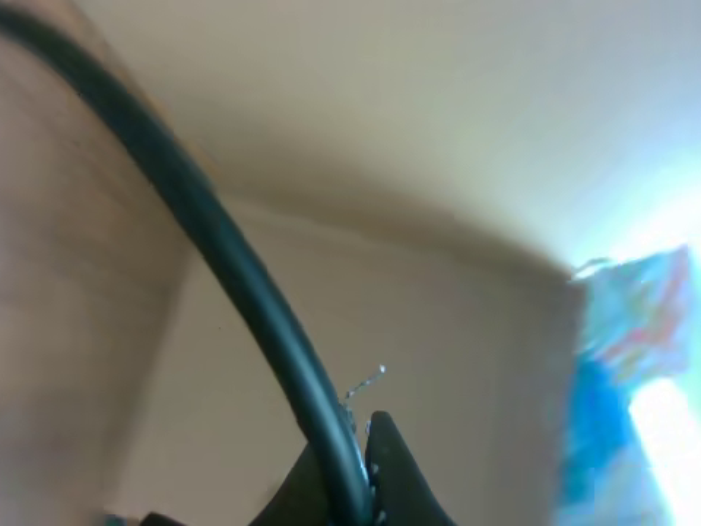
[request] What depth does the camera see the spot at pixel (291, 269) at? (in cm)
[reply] 91.3 cm.
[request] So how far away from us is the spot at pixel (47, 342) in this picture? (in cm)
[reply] 55.7 cm.
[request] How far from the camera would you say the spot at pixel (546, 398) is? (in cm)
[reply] 89.3 cm.
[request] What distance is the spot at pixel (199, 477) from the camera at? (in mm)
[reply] 838 mm.
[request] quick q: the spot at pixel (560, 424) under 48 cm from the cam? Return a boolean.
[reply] False
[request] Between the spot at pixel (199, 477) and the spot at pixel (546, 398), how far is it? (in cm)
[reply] 65.6 cm.
